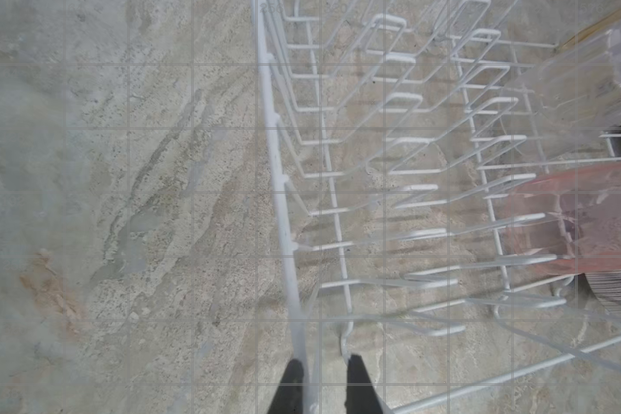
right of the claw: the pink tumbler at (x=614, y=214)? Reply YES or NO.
YES.

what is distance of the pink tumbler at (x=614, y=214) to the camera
188 millimetres.

